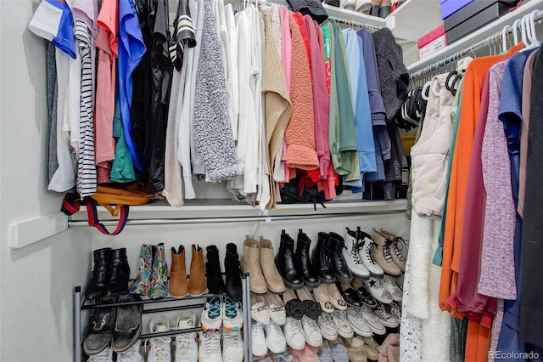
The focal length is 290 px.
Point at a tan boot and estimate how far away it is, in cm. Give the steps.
Location: (253, 266)
Endpoints: (247, 235), (259, 293)
Span in the image = √((259 − 247)² + (293 − 235)²) = 59 px
Actual span ≈ 23.9 cm
Depth = focal length × actual span ÷ span in the image = 290 × 23.9 ÷ 59 = 117.5 cm
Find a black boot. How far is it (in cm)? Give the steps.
Location: (305, 261)
Endpoints: (299, 230), (310, 287)
Span in the image = √((310 − 299)² + (287 − 230)²) = 58 px
Actual span ≈ 24.6 cm
Depth = focal length × actual span ÷ span in the image = 290 × 24.6 ÷ 58 = 123.0 cm
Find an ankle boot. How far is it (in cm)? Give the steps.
Location: (232, 273)
Endpoints: (230, 243), (236, 302)
Span in the image = √((236 − 230)² + (302 − 243)²) = 59 px
Actual span ≈ 23.1 cm
Depth = focal length × actual span ÷ span in the image = 290 × 23.1 ÷ 59 = 113.5 cm
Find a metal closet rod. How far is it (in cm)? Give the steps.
Location: (231, 220)
Endpoints: (68, 225), (404, 210)
Span in the image = √((404 − 68)² + (225 − 210)²) = 336 px
Actual span ≈ 132.1 cm
Depth = focal length × actual span ÷ span in the image = 290 × 132.1 ÷ 336 = 114.0 cm
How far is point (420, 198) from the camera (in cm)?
86.4
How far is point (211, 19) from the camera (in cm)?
89.1
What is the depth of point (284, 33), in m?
0.98
